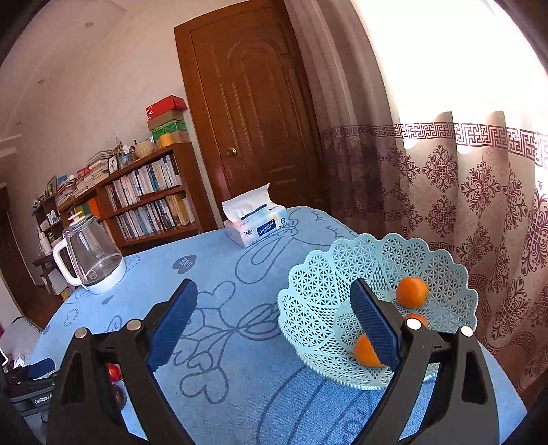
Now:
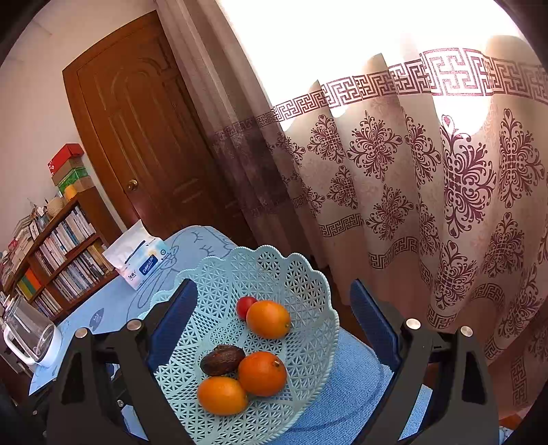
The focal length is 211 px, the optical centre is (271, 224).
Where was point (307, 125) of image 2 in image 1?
[427, 150]
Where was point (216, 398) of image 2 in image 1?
hidden
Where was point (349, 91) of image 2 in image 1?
[476, 136]
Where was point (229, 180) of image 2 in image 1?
[331, 177]
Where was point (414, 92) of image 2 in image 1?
[521, 155]
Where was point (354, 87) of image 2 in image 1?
[479, 133]
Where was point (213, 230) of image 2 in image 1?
[329, 216]
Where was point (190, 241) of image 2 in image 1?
[311, 219]
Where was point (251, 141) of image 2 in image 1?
[364, 146]
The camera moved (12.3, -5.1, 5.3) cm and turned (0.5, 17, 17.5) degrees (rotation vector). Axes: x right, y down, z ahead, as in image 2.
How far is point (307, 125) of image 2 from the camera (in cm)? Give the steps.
In image 1: (427, 150)
Lens distortion: too large to triangulate
Depth by eye ~ 52.9 cm
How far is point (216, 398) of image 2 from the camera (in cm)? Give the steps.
In image 1: hidden, so can't triangulate
Depth by eye ~ 11.5 cm
